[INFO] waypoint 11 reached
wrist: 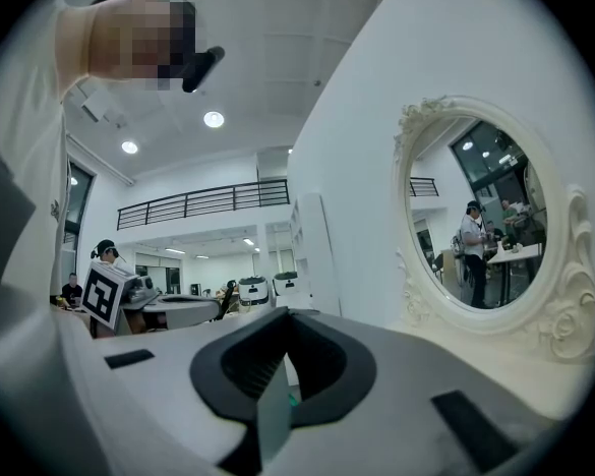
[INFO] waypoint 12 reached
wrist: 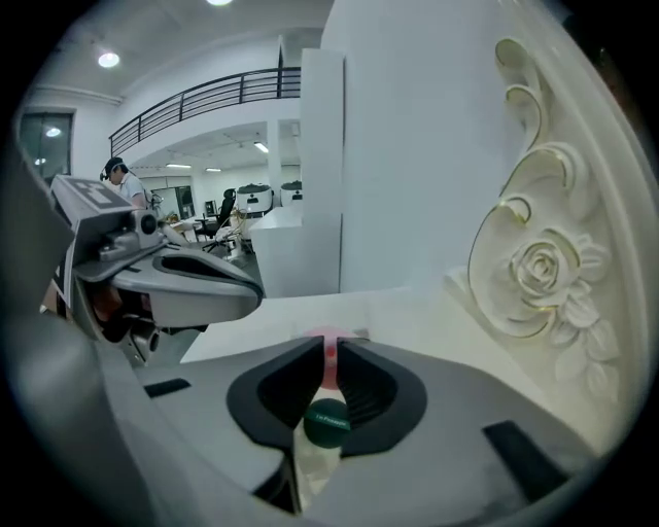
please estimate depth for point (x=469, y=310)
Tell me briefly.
Around 0.15m.
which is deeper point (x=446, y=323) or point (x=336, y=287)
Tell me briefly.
Point (x=336, y=287) is more distant.
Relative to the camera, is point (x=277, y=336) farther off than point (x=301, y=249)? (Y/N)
N
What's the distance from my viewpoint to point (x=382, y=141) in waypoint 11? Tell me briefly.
0.58m.
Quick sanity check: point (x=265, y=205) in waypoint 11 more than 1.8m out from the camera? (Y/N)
Y
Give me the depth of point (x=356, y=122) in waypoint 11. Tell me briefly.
That's 0.73m.
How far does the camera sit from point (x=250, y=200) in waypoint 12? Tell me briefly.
Approximately 2.10m.
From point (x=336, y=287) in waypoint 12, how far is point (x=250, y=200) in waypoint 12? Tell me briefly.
1.87m
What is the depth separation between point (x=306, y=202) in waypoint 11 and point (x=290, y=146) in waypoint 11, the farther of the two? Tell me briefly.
Around 2.86m deeper.
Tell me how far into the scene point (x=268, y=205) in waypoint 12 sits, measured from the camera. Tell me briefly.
Approximately 2.30m.
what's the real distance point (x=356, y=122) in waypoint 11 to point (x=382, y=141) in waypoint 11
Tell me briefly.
About 0.27m, straight-line.
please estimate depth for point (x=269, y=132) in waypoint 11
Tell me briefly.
Its depth is about 4.12m.
